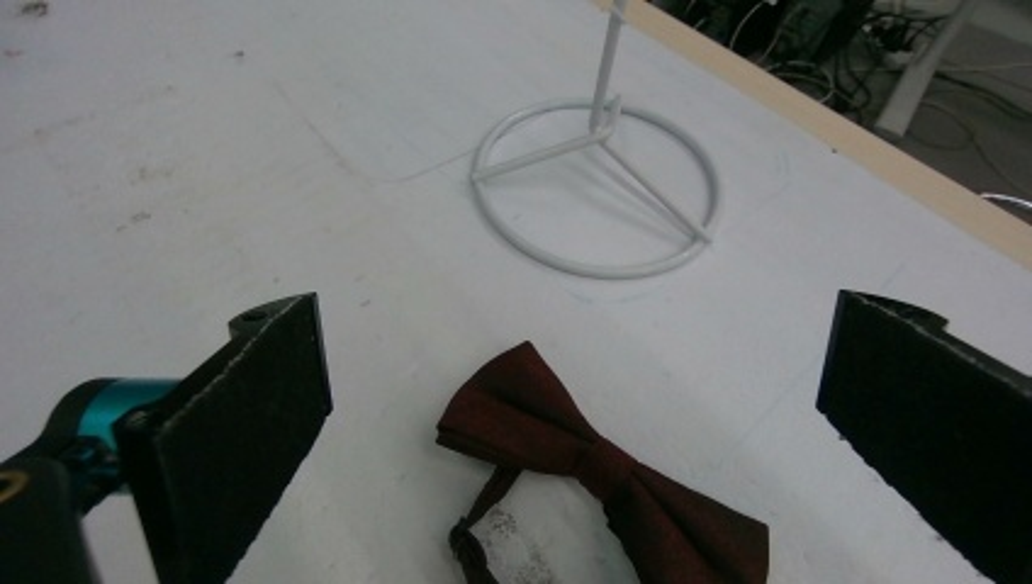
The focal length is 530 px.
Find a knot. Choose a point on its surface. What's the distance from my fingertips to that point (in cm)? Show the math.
Where the fingertips would meet: pixel (557, 332), depth ≈ 11.2 cm
Knot: pixel (607, 465), depth ≈ 18.3 cm
Forward = object depth - fingertip depth = 18.3 - 11.2 = 7.1 cm
Right of the fingertips ≈ 2.3 cm
Down from the fingertips ≈ 5.2 cm
Distance = √(forward² + right² + down²) = √(7.1² + 2.3² + 5.2²) = 9.1 cm
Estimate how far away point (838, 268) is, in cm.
26.4
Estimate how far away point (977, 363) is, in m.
0.065
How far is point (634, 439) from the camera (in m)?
0.208
